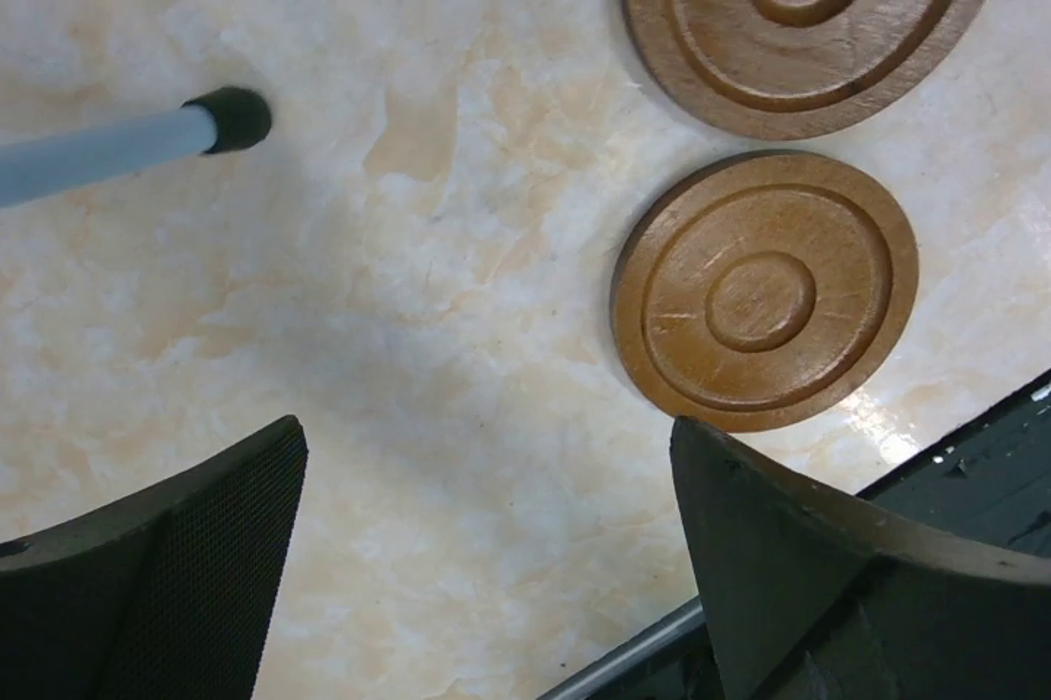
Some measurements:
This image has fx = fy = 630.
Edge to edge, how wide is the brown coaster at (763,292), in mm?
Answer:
About 112mm
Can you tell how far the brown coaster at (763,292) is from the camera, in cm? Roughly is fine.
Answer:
About 23cm
